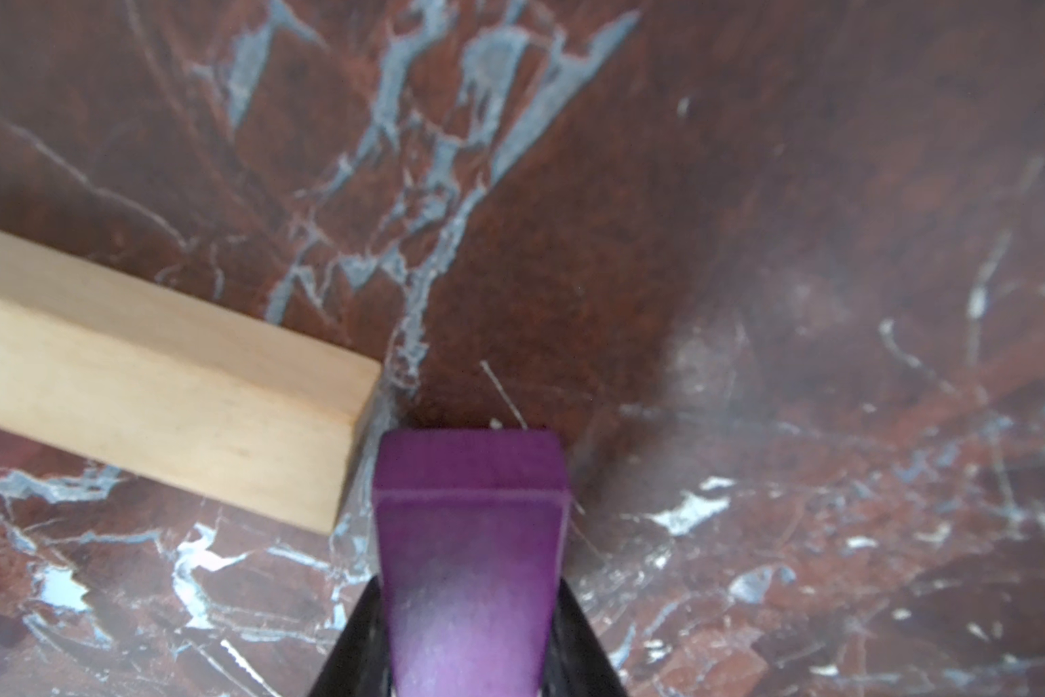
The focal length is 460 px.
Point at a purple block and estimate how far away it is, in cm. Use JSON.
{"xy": [472, 491], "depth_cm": 6.5}
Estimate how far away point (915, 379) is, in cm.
6.4
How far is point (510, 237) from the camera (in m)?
0.06
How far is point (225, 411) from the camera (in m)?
0.07
